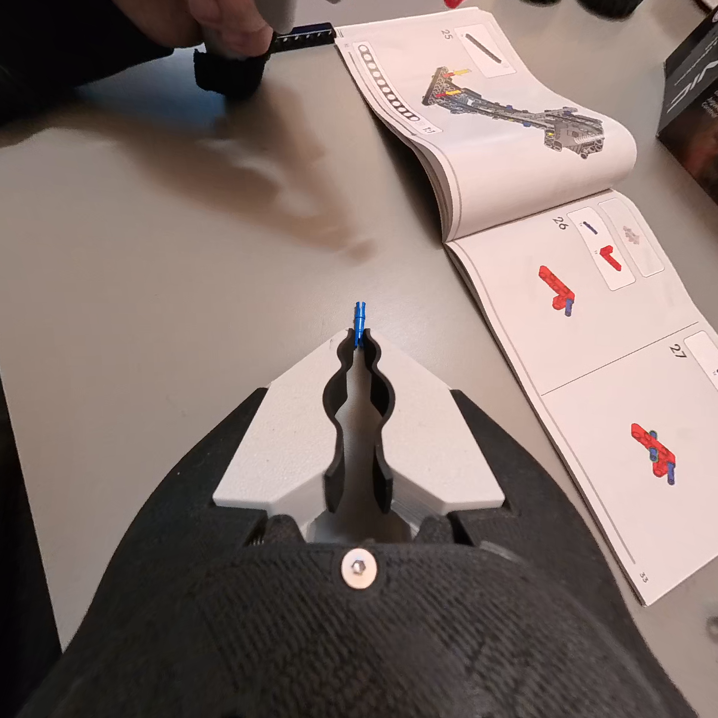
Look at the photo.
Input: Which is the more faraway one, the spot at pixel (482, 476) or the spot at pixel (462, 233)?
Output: The farther one is the spot at pixel (462, 233).
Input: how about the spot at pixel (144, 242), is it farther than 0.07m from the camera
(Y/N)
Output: Y
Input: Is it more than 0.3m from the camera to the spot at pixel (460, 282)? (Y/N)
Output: N
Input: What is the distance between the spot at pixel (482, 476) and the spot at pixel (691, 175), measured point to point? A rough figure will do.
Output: About 0.29m.
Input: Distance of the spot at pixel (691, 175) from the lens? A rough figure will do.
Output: The depth is 0.21m.
